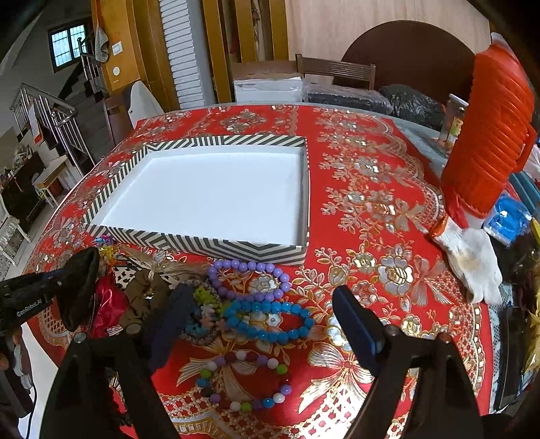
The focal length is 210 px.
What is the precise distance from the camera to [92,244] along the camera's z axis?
9.87 inches

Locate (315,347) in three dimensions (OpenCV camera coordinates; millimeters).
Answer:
(48, 102, 155)

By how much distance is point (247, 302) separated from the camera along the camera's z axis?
0.176 metres

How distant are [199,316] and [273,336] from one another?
68 millimetres

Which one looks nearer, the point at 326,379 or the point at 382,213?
the point at 326,379

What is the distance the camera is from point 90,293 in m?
0.167

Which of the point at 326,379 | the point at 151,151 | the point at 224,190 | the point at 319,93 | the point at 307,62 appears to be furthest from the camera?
the point at 307,62

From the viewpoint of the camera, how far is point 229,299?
0.604 ft

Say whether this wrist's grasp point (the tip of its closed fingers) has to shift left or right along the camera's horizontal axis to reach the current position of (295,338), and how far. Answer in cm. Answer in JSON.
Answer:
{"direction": "right", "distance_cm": 2.9}

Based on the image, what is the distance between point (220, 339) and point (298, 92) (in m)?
0.763

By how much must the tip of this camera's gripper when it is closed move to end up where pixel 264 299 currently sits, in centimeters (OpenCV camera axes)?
(0.2, 2.7, 5.5)

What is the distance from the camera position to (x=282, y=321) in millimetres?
174

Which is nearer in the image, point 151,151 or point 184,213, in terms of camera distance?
point 184,213

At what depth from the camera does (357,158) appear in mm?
338

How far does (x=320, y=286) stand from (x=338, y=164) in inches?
8.92

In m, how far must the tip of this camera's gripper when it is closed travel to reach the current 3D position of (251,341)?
0.070

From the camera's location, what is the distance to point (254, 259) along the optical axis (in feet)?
0.685

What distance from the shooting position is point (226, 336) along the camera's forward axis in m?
0.167

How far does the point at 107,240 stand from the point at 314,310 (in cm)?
27.8

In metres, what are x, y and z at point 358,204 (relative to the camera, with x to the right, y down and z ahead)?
(0.134, -0.036, 0.261)

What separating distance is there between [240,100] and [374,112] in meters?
0.495

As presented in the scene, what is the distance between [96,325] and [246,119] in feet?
1.774

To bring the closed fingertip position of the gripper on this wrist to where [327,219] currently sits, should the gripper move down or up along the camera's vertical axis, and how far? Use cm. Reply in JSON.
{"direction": "up", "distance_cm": 5.1}

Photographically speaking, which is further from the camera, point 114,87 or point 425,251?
point 114,87

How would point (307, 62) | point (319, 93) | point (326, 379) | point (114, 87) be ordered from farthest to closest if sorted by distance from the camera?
point (114, 87) > point (307, 62) > point (319, 93) > point (326, 379)

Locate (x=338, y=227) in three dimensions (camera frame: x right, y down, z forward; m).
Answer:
(0.095, -0.005, 0.239)

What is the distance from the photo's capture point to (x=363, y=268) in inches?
7.88
